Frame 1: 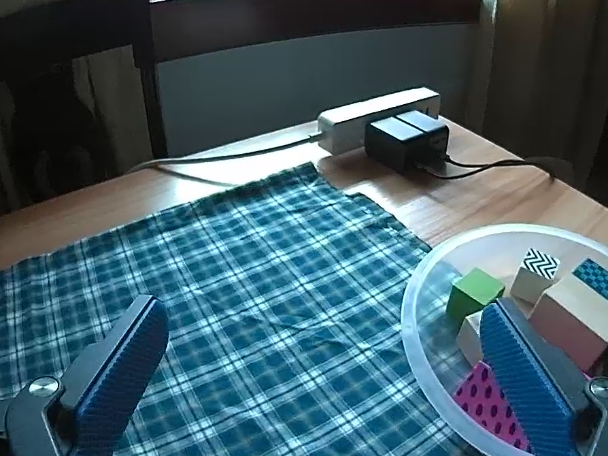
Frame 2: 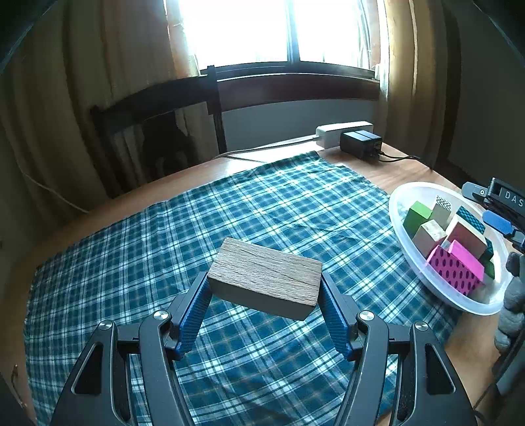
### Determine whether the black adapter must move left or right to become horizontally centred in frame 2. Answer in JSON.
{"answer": "left"}

